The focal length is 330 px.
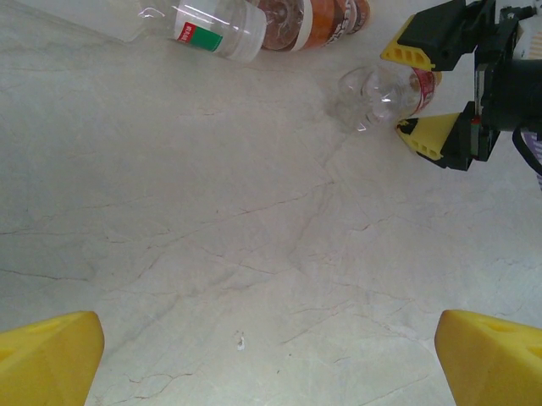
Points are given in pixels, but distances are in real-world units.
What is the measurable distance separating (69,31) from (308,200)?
20.9 centimetres

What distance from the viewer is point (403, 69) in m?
0.310

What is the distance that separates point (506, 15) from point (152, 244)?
0.327m

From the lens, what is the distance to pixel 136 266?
201 millimetres

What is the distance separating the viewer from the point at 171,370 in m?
0.197

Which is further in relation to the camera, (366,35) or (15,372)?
(366,35)

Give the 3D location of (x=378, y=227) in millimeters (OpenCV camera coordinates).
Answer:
(110, 22, 323)

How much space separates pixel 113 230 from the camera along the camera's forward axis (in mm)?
200

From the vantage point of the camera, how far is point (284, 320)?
0.803 ft

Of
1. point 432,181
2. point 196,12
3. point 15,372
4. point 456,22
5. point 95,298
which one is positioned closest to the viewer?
point 15,372

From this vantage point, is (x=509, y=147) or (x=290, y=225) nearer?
(x=290, y=225)

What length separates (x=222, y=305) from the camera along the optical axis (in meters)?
0.223

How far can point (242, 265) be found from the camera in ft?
0.782

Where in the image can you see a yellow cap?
(438, 77)

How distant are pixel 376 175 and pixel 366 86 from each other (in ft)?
0.300

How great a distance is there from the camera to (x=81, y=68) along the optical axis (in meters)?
0.213

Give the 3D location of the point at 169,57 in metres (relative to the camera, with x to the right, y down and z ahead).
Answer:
(-0.072, -0.111, 0.248)

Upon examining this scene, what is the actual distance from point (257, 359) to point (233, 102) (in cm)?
19.4
